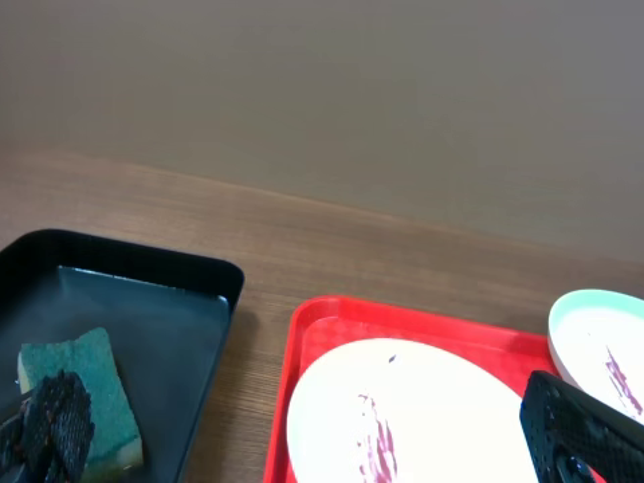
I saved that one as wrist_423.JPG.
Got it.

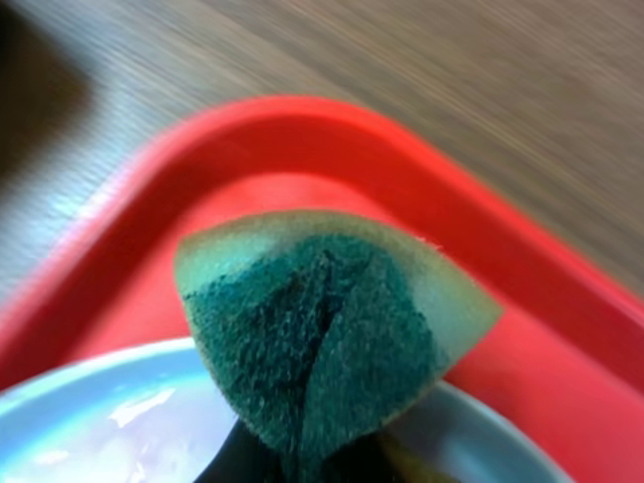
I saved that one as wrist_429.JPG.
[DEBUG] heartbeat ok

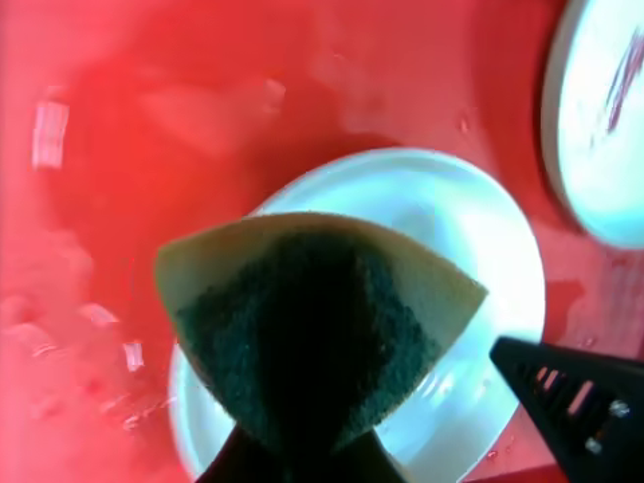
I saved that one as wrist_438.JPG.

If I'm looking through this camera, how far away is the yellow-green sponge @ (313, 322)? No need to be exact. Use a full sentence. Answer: In camera coordinates, the yellow-green sponge @ (313, 322) has a depth of 0.07 m.
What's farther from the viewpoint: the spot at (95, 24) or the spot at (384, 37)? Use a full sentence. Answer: In this photo, of the spot at (95, 24) and the spot at (384, 37), the more distant one is the spot at (384, 37).
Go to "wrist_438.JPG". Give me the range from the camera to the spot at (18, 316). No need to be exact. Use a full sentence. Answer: The spot at (18, 316) has a depth from the camera of 0.15 m.
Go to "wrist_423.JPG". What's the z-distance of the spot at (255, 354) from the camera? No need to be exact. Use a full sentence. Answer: The spot at (255, 354) lies at roughly 0.34 m from the camera.
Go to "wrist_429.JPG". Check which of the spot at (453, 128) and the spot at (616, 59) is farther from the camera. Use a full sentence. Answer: Seen from the camera, of the spot at (453, 128) and the spot at (616, 59) the further one is the spot at (616, 59).
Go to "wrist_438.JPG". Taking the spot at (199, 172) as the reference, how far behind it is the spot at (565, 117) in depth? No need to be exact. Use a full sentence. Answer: The difference in camera distance, the spot at (565, 117) minus the spot at (199, 172), is 0.06 m.
